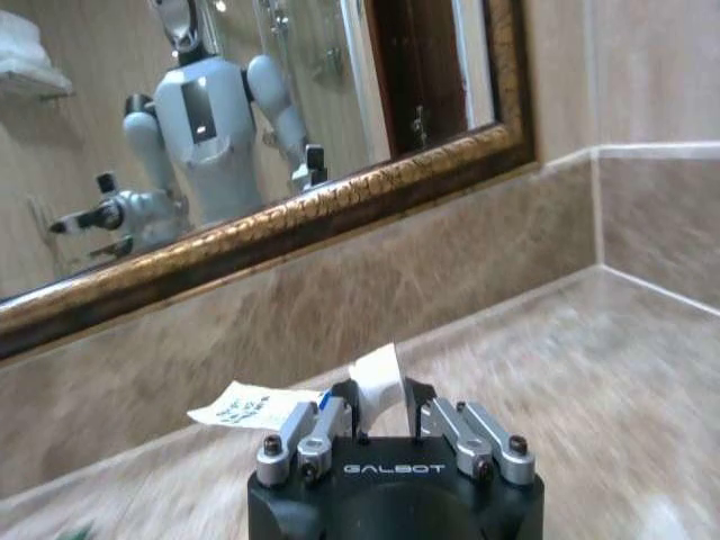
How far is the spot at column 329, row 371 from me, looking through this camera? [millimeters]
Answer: roughly 479mm
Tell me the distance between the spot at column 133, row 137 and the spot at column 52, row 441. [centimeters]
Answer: roughly 83.7cm
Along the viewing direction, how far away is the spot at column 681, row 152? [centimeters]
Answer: roughly 37.6cm
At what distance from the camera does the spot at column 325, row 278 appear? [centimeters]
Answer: roughly 45.8cm
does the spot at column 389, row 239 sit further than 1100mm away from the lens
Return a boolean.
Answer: false
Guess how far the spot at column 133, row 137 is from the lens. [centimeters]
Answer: roughly 107.8cm
